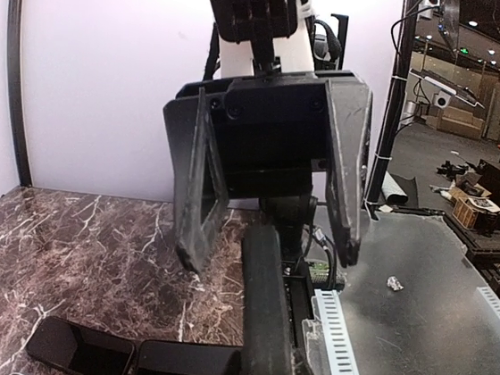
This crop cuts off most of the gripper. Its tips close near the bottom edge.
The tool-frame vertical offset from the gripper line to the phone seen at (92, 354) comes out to 221 millimetres down.
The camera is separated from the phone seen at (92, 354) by 315 millimetres.
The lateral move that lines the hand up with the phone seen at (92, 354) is 216 millimetres to the left.
